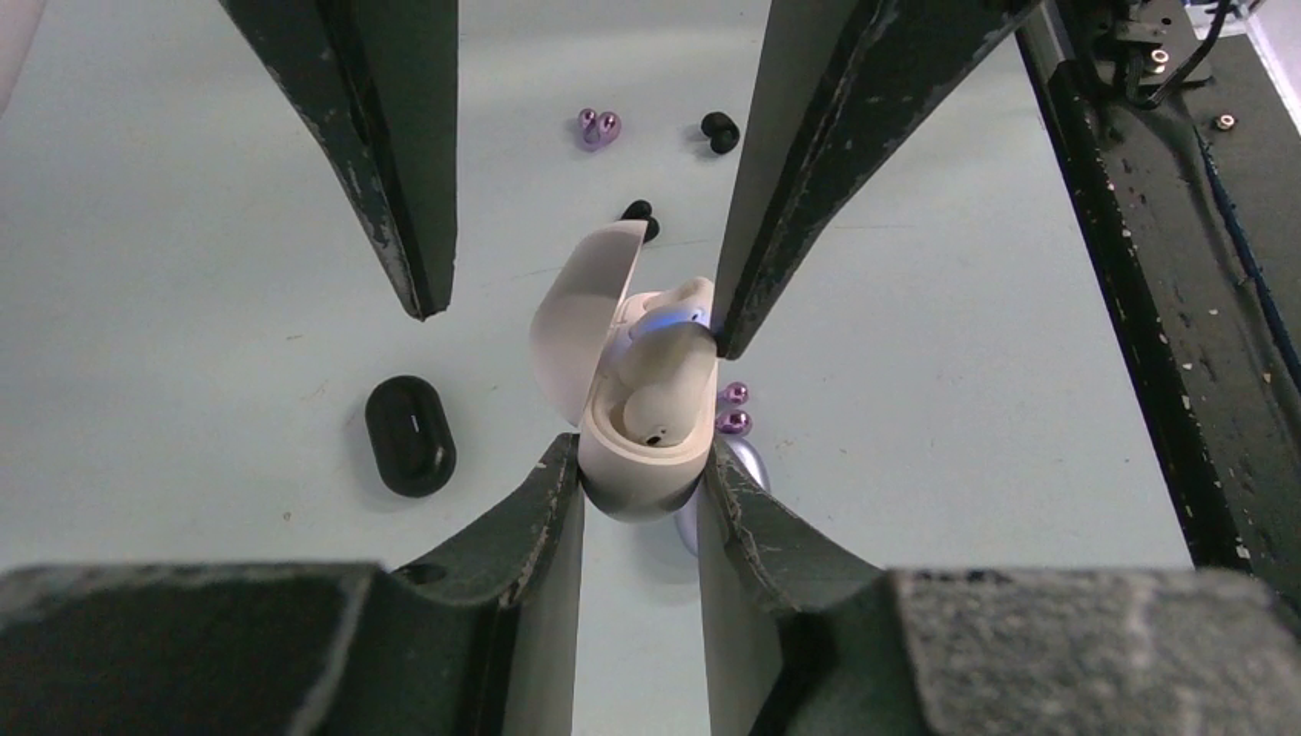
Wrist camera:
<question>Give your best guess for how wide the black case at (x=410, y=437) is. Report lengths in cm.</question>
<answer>4.0 centimeters</answer>
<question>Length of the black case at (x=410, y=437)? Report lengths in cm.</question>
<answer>6.5 centimeters</answer>
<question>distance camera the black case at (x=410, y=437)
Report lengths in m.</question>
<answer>0.336 meters</answer>
